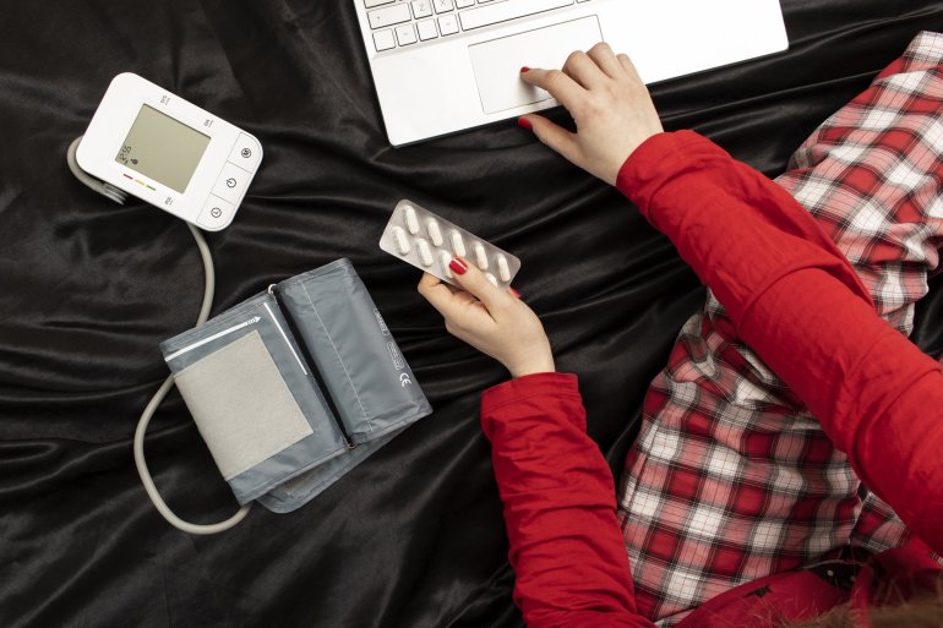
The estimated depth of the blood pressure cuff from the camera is 842 mm.
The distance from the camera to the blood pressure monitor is 852 mm.
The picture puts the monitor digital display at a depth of 851 mm.
